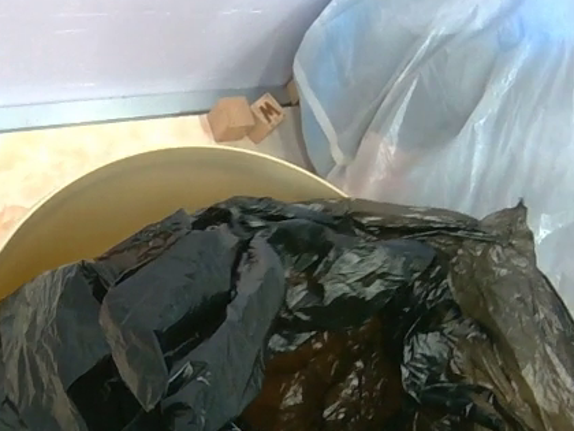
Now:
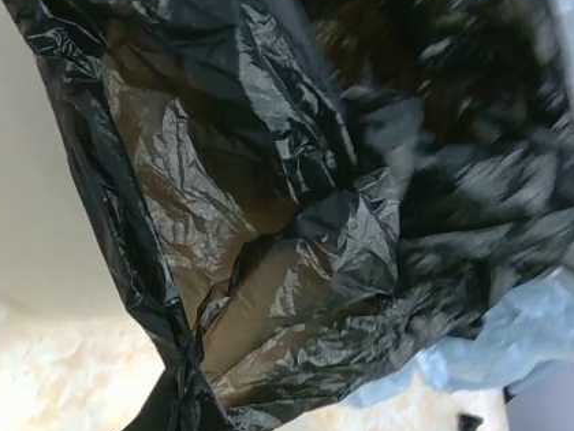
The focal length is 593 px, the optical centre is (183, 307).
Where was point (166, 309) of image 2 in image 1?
moved
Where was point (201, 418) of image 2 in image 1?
on the gripper
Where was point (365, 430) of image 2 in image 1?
out of view
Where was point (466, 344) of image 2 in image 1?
out of view
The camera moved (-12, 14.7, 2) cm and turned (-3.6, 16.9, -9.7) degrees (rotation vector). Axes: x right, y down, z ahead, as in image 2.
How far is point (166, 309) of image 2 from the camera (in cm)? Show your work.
Match in image 1: it moved, so can't triangulate
Estimated depth ≈ 12.0 cm
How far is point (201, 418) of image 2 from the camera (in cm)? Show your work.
Match in image 1: it moves with the camera, so can't triangulate
Estimated depth ≈ 11.0 cm
